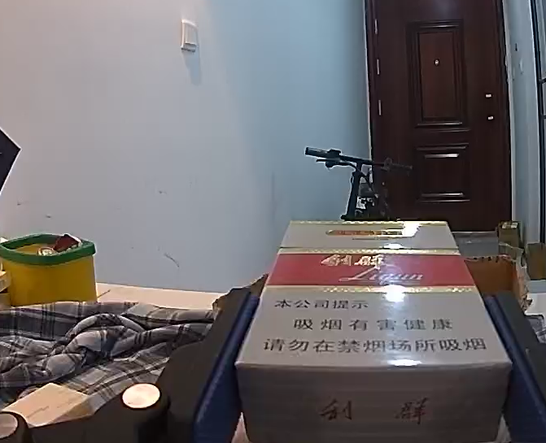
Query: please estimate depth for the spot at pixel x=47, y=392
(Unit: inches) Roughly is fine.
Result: 12 in.
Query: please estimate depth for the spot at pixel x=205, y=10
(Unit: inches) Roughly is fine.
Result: 62 in.
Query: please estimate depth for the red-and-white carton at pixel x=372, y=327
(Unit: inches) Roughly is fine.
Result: 4 in.
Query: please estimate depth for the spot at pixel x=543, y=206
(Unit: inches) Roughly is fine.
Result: 109 in.
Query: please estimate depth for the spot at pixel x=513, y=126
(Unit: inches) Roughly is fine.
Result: 144 in.
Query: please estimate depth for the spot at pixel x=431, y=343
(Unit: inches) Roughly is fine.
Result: 4 in.
